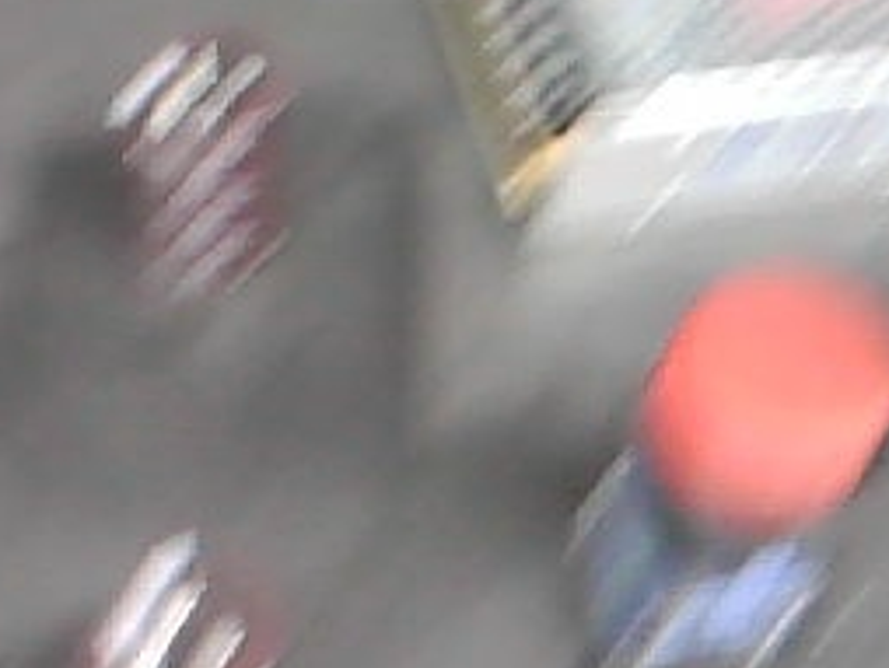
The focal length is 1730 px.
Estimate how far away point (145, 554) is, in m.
0.357
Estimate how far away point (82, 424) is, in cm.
37.4
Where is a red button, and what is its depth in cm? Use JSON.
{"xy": [785, 375], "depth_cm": 29.9}
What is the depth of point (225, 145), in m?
0.368
